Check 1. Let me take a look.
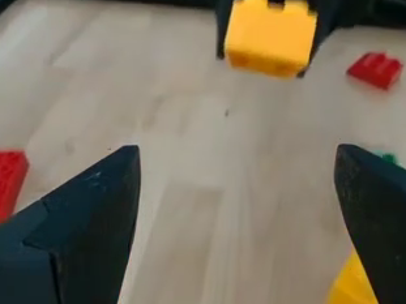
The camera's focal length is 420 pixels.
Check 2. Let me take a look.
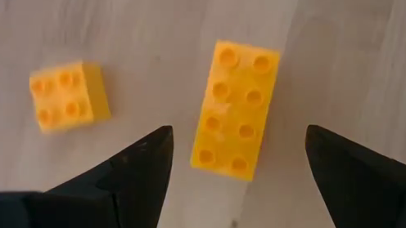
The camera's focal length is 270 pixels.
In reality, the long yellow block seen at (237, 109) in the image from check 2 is three centimetres wide.
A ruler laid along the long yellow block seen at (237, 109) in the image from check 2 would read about seven centimetres.
